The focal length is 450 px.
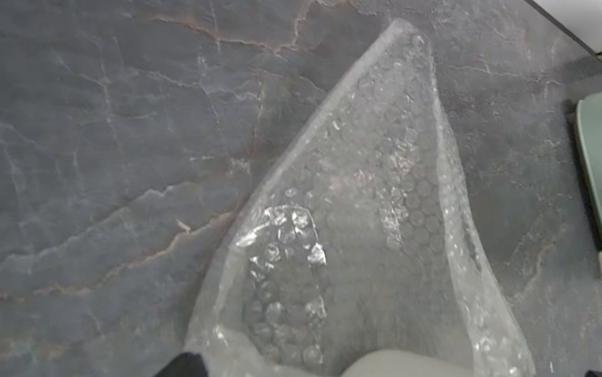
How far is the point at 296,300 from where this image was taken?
254mm

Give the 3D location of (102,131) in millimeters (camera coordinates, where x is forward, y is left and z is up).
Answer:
(206, 78, 24)

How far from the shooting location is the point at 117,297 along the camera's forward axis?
0.21 meters

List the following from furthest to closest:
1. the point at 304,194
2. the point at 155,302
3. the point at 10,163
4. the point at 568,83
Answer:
the point at 568,83
the point at 304,194
the point at 155,302
the point at 10,163

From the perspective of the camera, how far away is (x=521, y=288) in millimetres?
403

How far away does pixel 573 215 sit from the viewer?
19.58 inches

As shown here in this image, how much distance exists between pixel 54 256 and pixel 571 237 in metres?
0.50

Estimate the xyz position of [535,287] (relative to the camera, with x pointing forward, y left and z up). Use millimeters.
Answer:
(420, -231, -93)

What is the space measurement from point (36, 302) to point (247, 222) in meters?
0.08

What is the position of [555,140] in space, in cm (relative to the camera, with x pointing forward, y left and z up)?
(49.0, -30.8, 5.0)

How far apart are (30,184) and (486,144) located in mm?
335

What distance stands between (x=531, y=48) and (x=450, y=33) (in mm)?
176

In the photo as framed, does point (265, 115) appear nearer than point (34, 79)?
No

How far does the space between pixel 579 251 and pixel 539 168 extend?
0.409 ft

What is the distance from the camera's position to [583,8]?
51.8 centimetres

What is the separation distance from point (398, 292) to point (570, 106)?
0.41 meters

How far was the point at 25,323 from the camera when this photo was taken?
0.19 metres

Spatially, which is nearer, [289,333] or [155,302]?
[155,302]

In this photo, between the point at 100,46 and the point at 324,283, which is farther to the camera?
the point at 324,283

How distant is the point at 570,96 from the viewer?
54.0 centimetres

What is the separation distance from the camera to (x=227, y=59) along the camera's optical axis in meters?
0.24

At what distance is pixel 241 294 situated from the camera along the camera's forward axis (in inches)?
9.29

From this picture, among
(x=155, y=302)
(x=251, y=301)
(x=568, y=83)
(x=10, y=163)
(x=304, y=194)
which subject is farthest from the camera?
(x=568, y=83)
